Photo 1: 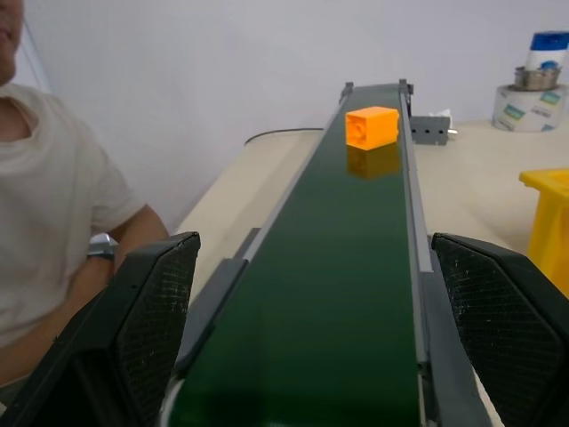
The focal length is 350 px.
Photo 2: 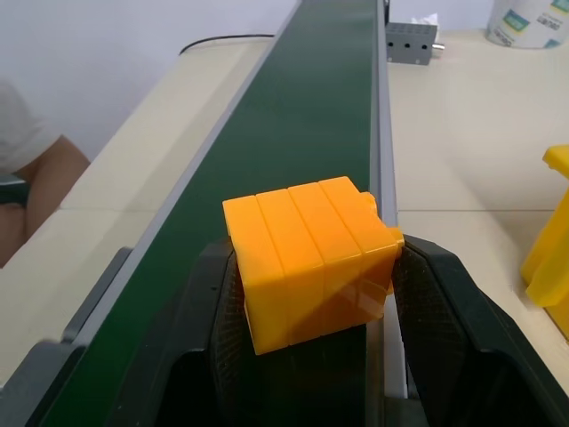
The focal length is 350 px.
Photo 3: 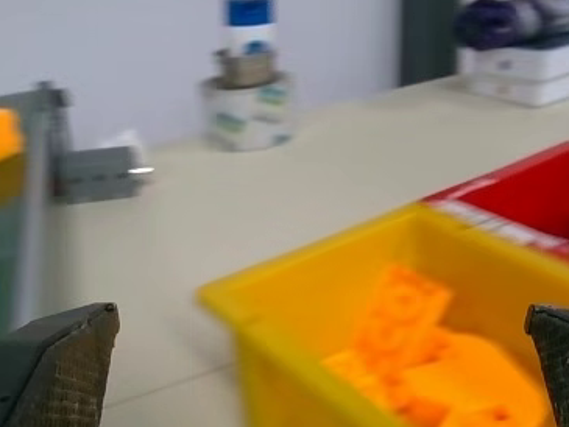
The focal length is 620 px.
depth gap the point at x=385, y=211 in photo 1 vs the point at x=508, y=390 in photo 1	143 millimetres.
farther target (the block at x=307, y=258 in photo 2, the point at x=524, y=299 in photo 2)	The point at x=524, y=299 in photo 2.
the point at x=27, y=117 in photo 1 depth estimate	501 millimetres.
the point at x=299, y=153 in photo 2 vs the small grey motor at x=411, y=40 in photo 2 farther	The small grey motor at x=411, y=40 in photo 2.
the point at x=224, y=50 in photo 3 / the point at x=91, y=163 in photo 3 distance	171 millimetres.
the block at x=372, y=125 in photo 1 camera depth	312 millimetres.
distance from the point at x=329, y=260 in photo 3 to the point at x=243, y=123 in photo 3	350 millimetres.
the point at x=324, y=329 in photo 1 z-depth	131 millimetres.
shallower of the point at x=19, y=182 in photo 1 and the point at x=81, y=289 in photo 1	The point at x=19, y=182 in photo 1.
